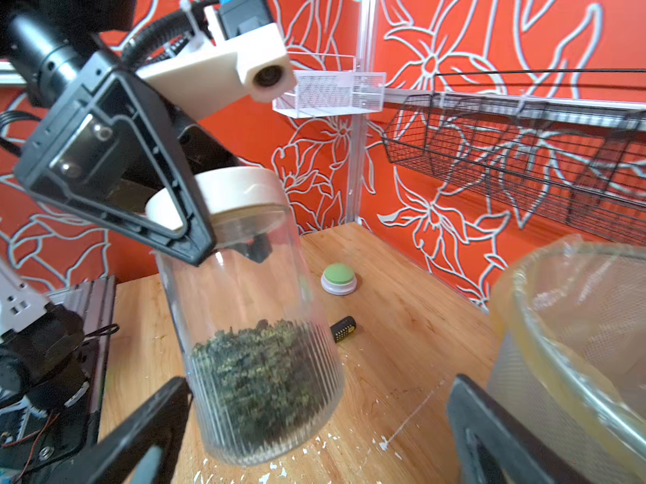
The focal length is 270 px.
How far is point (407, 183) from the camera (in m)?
0.77
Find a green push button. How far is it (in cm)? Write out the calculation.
Location: (338, 279)
Opposite edges: (335, 263), (342, 296)
Apparent span = √((342 − 335)² + (296 − 263)²) = 34 px
Actual span ≈ 8.2 cm
Distance from the camera = focal length × actual span / apparent span = 270 × 8.2 / 34 = 65.1 cm
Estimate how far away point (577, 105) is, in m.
0.40
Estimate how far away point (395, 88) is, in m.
0.72
